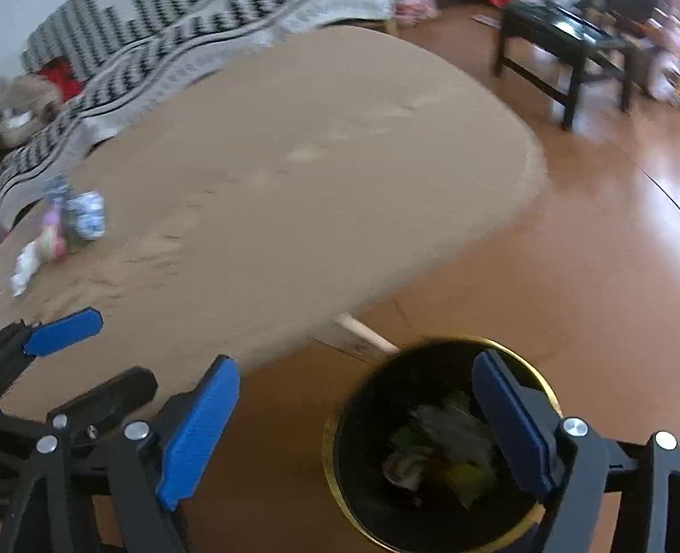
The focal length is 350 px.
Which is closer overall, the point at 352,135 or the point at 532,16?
the point at 352,135

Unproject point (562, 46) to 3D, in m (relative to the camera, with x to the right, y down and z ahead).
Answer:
(0.622, -0.647, 0.675)

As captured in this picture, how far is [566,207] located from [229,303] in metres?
0.789

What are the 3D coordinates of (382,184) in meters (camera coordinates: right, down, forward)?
(0.031, -0.068, 0.254)

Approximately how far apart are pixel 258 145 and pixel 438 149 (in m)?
0.180

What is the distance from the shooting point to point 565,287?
606 mm

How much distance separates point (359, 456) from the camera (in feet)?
1.339

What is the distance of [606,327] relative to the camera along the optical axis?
0.536 m

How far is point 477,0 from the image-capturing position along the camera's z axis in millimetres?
1541

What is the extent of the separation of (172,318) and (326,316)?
0.122m

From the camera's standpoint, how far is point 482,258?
695 mm

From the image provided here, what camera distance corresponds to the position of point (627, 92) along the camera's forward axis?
737 mm

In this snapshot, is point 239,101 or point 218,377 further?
point 239,101

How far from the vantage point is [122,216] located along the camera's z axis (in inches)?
13.74

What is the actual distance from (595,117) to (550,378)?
0.870m

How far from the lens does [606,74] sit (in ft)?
2.254

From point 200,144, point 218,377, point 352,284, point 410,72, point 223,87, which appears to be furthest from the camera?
point 223,87

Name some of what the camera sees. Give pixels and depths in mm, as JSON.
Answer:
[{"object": "black-and-white patterned sofa", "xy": [196, 8], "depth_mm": 1036}, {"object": "wooden floor", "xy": [641, 292], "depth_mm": 537}, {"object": "dark low table", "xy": [567, 35], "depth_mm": 652}, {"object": "beige table", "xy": [298, 166], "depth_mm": 293}]
